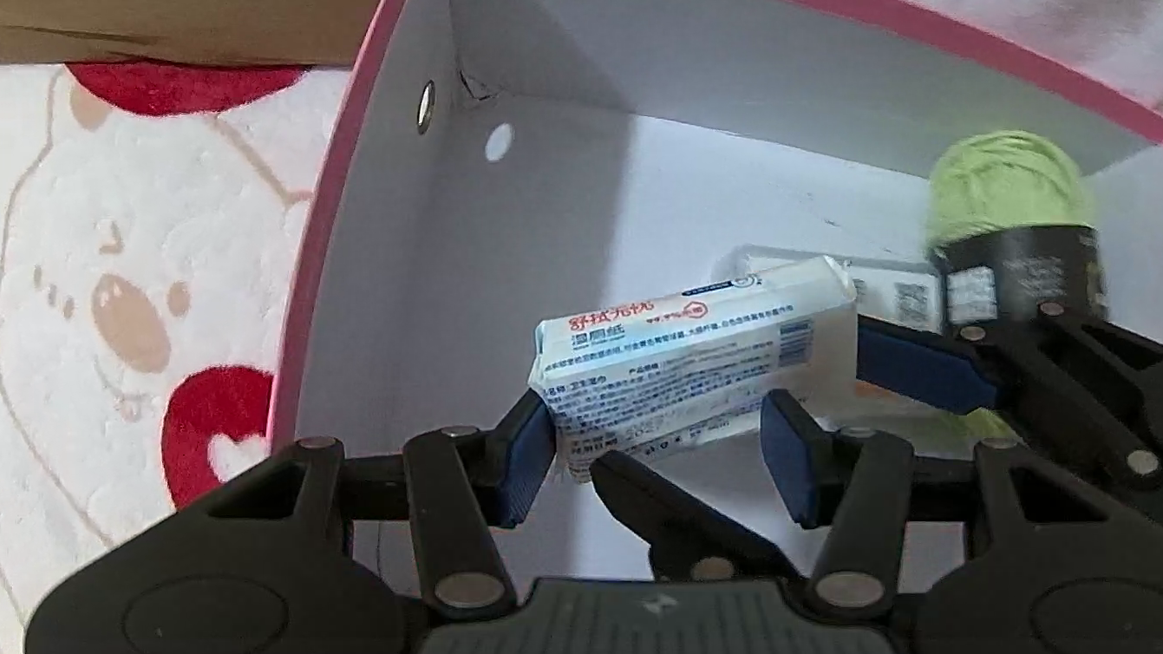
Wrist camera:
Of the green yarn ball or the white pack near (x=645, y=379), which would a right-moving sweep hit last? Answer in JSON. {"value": "the green yarn ball"}
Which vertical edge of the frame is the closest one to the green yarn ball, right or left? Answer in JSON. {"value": "right"}
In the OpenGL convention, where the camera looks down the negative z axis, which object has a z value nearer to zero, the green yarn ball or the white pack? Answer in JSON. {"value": "the white pack"}
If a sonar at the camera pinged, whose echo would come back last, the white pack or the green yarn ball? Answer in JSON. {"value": "the green yarn ball"}
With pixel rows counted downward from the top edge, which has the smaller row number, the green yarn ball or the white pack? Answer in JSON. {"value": "the green yarn ball"}
